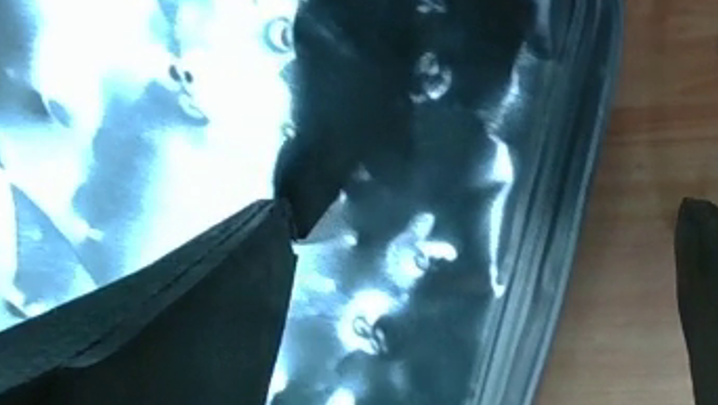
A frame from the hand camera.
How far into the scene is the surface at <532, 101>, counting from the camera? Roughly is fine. 0.14 metres
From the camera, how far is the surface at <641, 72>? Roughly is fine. 0.13 metres
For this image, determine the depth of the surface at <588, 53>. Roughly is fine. 0.13 metres
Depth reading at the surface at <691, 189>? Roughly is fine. 0.14 metres
